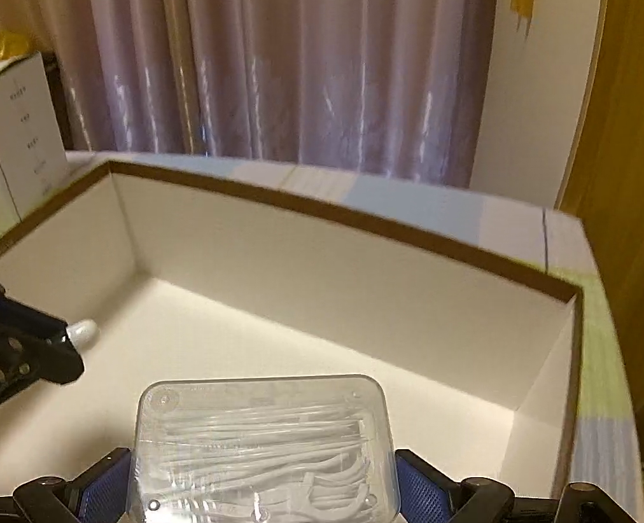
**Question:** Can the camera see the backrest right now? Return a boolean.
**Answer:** False

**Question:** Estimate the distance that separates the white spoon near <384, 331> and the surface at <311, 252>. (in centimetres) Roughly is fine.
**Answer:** Not visible.

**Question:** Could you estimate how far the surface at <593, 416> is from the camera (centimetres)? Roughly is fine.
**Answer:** 32 cm.

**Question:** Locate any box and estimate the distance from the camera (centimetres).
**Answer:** <328, 298>, 34 cm

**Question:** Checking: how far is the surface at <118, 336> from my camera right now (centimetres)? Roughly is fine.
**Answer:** 36 cm.

